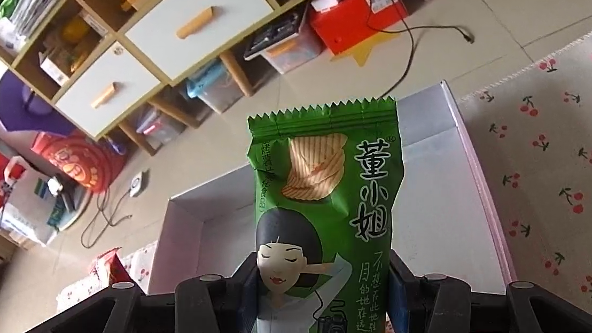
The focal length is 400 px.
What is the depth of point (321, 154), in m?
0.119
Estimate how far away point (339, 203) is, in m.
0.114
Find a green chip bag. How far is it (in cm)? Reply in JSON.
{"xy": [328, 168], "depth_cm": 11.7}
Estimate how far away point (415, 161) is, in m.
0.277
